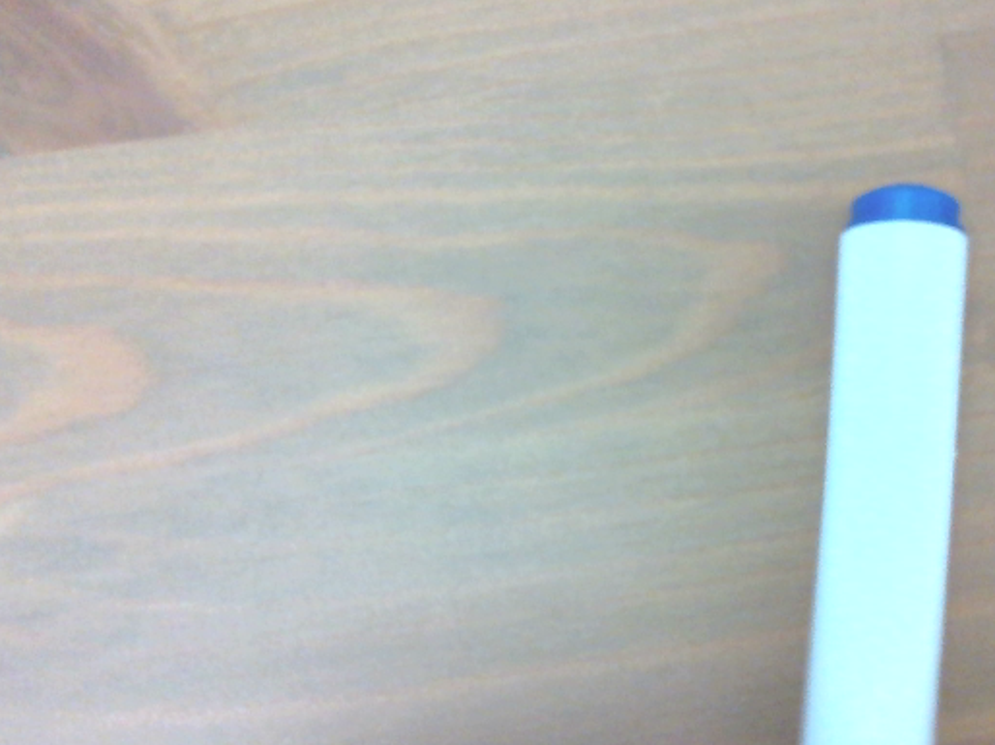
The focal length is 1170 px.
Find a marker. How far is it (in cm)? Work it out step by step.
Pixel: (889, 527)
Opposite edges: (821, 527), (948, 536)
Size in the image = √((948 - 821)² + (536 - 527)²) = 127 px
Real size ≈ 1.6 cm
Distance from the camera = focal length · real size / size in the image = 1170 · 1.6 / 127 = 14.7 cm
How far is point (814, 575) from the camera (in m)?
0.161
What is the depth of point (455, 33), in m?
0.170
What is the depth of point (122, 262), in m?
0.161
